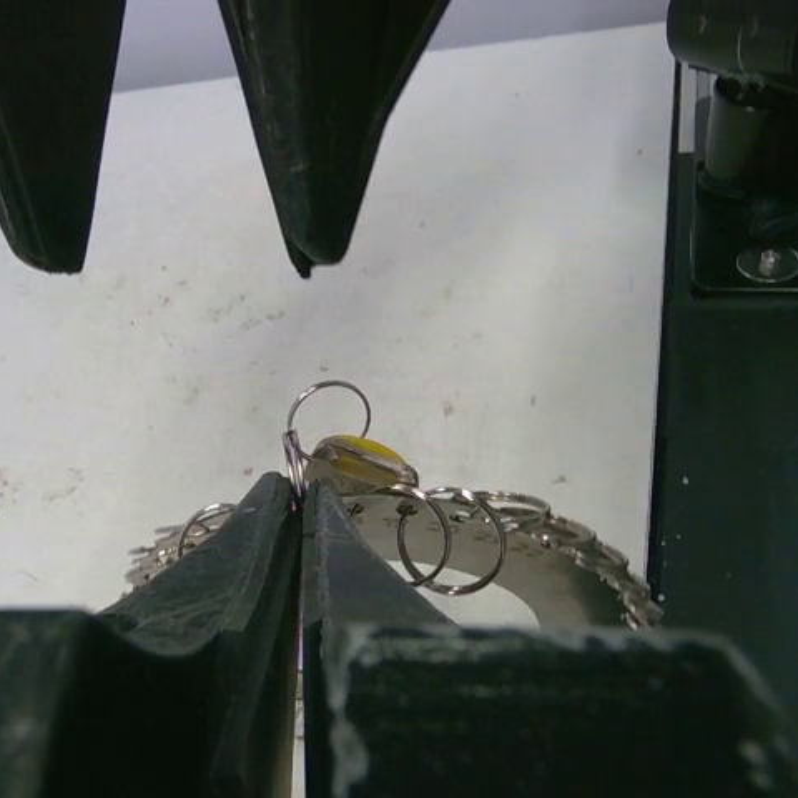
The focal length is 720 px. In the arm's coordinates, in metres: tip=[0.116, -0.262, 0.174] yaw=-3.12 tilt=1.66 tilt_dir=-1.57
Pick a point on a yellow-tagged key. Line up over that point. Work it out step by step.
Yellow-tagged key: at (356, 464)
Where the gripper would land: (422, 759)
Gap right in the picture ≈ 0.011 m (measured in the arm's xy plane; from this camera angle, the point appears left of the landing spot)
Gap up in the picture ≈ 0.005 m
Picture right, in the arm's axes = (cos(yaw), sin(yaw)) = (cos(-3.12), sin(-3.12)) = (-1.000, -0.022)
Picture up, in the arm's axes = (-sin(yaw), cos(yaw)) = (0.022, -1.000)
Move = gap right × picture right + gap up × picture up = 0.011 × (-1.000, -0.022) + 0.005 × (0.022, -1.000) = (-0.011, -0.005) m
Target = tip + move = (0.116, -0.262) + (-0.011, -0.005) = (0.105, -0.267) m
Distance to move = √((-0.011)² + (-0.005)²) = 0.012 m
Lined up before moving (within 0.02 m)? 0.012 < 0.02, so yes
